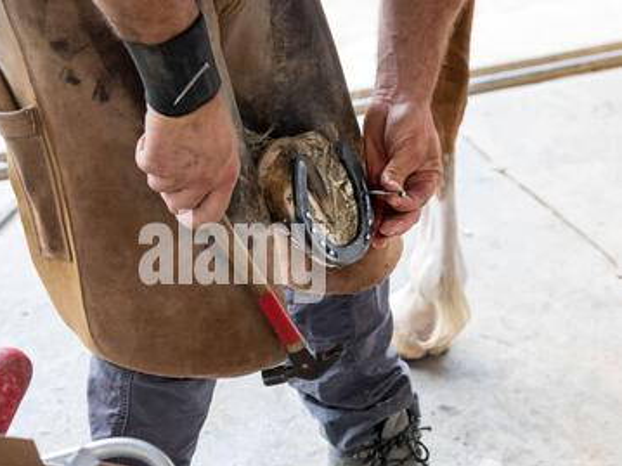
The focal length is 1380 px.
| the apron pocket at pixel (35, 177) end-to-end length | 17 cm |
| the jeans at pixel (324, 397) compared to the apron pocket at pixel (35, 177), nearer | The apron pocket |
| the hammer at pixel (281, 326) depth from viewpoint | 158 cm |
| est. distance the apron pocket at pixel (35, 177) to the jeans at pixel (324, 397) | 60 cm |
